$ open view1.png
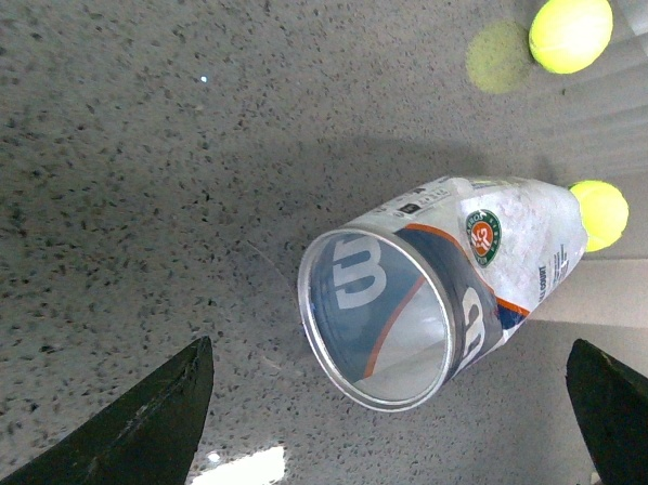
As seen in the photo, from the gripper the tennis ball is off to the right.
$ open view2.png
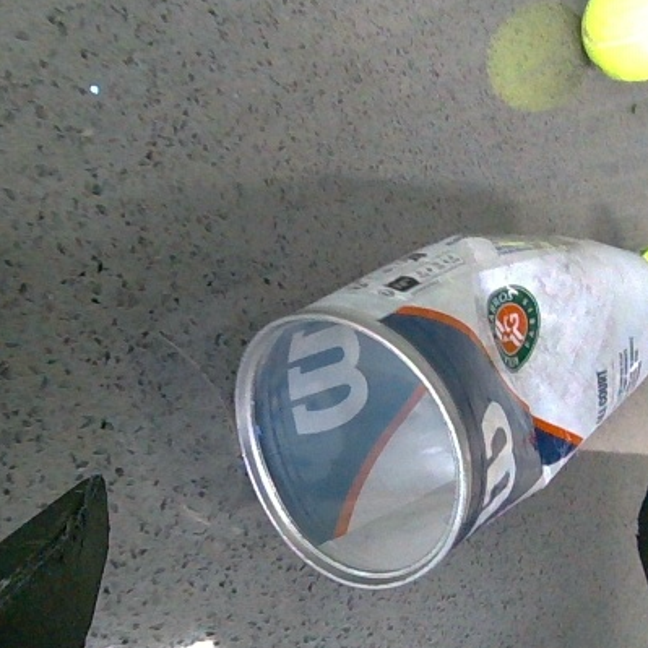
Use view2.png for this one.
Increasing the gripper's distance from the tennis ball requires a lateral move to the left.
